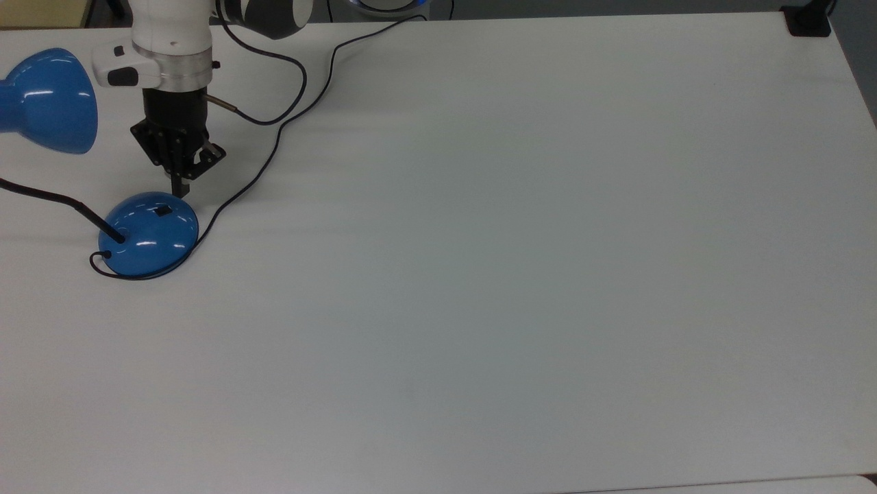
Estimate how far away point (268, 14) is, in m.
0.707
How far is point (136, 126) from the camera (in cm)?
79.6
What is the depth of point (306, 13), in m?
0.739
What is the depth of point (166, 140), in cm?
78.7
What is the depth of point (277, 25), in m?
0.724
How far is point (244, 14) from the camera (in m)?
0.719
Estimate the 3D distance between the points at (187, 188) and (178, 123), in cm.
12.6
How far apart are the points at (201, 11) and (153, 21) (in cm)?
5.1
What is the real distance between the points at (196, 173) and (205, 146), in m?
0.044
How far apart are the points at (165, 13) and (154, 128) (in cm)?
18.4
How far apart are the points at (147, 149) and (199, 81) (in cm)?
15.2
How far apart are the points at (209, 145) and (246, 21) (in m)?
0.165
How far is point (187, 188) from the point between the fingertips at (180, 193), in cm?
2.1
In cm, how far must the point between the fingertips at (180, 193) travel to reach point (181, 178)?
4.2
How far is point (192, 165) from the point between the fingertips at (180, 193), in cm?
5.4
